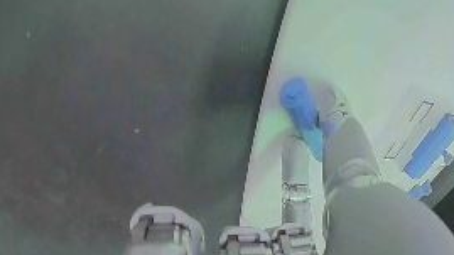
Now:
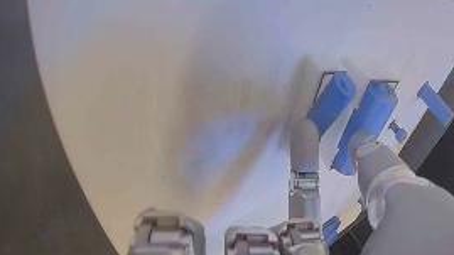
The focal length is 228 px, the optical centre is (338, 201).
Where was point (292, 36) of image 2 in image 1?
[414, 70]
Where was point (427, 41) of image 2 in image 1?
out of view
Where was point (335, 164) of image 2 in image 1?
[409, 166]
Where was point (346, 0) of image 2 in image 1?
[445, 55]
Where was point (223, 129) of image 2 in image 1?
[358, 117]
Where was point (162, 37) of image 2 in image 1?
[359, 46]
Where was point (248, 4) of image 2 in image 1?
[402, 44]
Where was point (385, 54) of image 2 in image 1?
out of view
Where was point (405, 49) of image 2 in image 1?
out of view
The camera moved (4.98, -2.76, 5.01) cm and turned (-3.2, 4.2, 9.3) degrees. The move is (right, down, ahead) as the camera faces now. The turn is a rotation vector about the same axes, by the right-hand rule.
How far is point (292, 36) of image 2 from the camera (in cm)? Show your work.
Same point in image 1: (414, 70)
Lens distortion: too large to triangulate
Depth by eye ~ 9.2 cm
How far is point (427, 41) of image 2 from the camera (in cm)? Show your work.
Same point in image 1: out of view, so can't triangulate
Depth by eye ~ 18.0 cm
